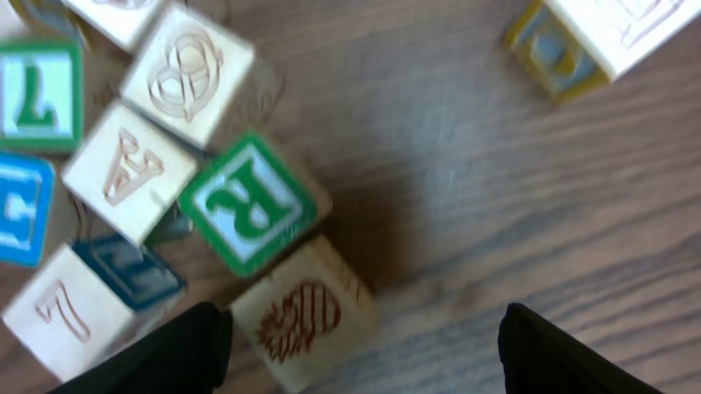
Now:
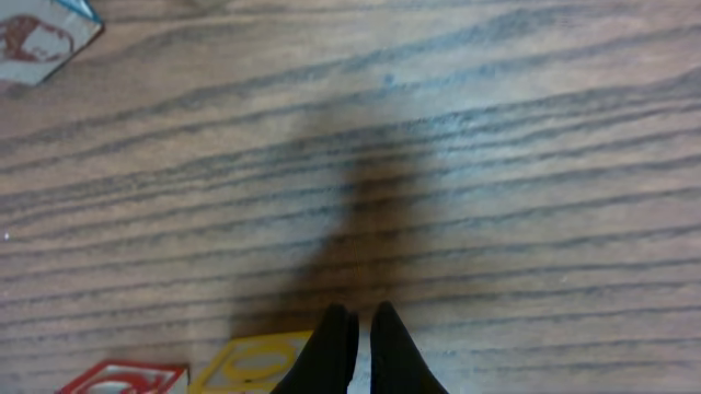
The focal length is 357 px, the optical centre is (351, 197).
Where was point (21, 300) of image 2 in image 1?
out of view
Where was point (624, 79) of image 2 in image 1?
[635, 249]
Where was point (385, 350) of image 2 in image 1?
on the gripper
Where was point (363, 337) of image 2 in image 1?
on the gripper
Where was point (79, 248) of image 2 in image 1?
out of view
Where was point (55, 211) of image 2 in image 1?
out of view
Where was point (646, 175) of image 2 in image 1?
[675, 325]
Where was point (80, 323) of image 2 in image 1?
out of view
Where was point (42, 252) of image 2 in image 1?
out of view
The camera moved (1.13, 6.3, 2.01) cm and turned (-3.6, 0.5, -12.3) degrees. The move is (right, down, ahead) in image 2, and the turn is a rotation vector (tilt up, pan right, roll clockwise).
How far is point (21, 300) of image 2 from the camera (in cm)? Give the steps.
Match in image 1: out of view, so can't triangulate
Estimated depth ≈ 11.9 cm
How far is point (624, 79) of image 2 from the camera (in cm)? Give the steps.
Match in image 1: (635, 249)
Lens distortion: small
Without the rotation = (635, 249) rotated by (3.6, -0.5, 12.3) degrees = (612, 284)
Disparity in y = 284 − 79 = 205 px
Pixels from centre = 284 − 197 = 87 px
Depth = (focal length × move down − pixels from centre × move ahead) ÷ disparity = (357 × 6.3 − 87 × 2.01) ÷ 205 = (2249.1 − 174.87) ÷ 205 = 2074.23 ÷ 205 = 10.1 cm
